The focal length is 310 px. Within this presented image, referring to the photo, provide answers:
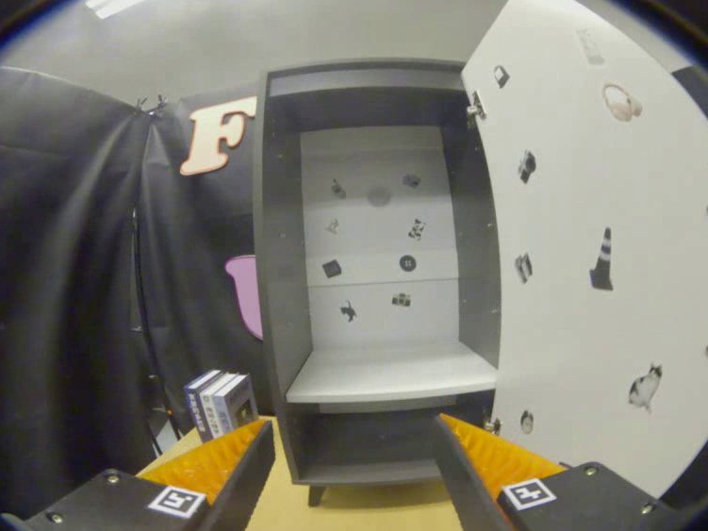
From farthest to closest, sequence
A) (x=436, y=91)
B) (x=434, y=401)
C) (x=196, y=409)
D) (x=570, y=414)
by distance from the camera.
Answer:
(x=434, y=401), (x=196, y=409), (x=436, y=91), (x=570, y=414)

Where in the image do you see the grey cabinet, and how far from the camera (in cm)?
[280, 263], 46.3 cm

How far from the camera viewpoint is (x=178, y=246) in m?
0.813

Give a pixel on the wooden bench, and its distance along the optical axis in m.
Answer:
[365,527], 0.351 m

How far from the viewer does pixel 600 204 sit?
0.609 ft

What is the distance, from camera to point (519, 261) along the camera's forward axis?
339 millimetres

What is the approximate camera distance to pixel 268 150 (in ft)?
1.369

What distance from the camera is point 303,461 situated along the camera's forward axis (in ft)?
1.381

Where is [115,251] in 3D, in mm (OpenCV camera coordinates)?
(-717, -78, 733)

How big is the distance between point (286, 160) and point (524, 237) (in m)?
0.422

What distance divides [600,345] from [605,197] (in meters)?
0.137

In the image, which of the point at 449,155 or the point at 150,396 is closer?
the point at 449,155

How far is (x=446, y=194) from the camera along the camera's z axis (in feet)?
2.274

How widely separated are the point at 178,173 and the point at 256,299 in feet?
1.733

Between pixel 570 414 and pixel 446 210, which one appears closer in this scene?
pixel 570 414

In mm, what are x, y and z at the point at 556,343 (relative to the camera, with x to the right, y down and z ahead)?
(206, 83, 255)

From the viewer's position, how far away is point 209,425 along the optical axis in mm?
550

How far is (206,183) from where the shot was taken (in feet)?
2.664

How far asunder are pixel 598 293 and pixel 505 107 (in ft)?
0.939
